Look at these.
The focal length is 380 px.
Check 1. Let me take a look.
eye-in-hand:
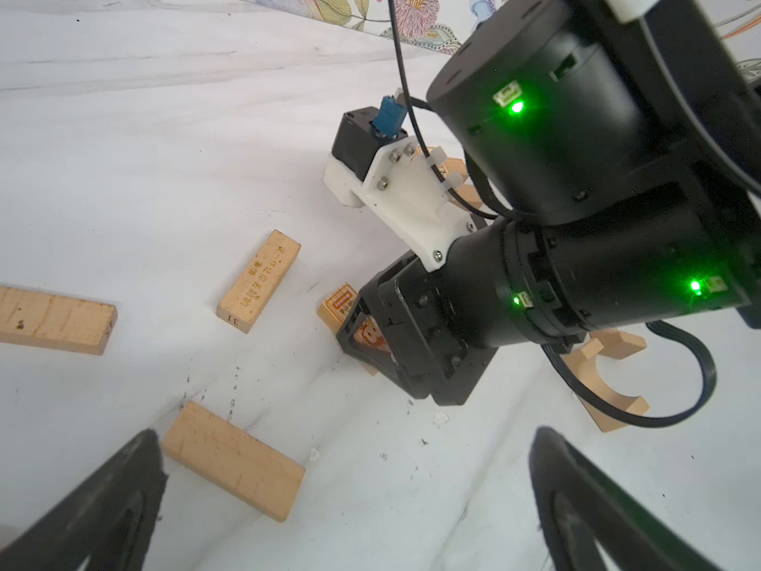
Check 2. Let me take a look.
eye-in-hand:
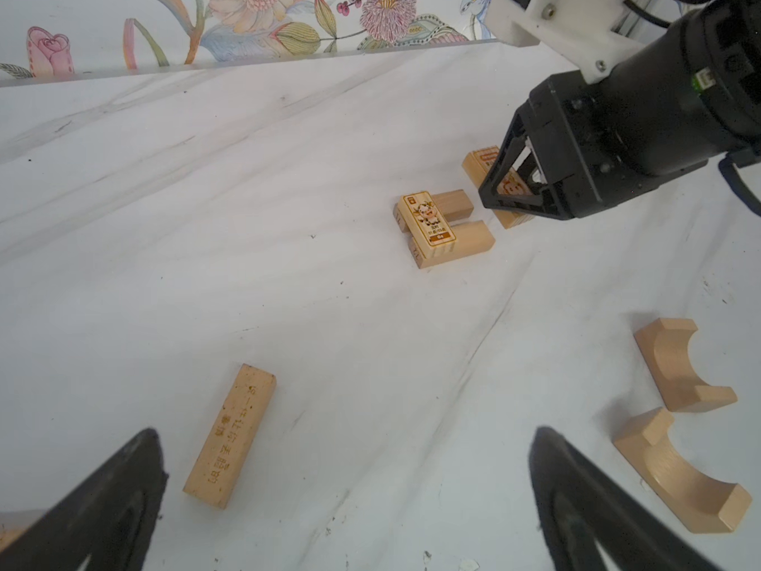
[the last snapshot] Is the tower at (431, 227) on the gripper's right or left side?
That's right.
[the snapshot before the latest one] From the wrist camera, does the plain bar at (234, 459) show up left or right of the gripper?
I'm going with left.
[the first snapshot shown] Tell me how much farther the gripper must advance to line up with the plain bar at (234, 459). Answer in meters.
Approx. 0.069 meters.
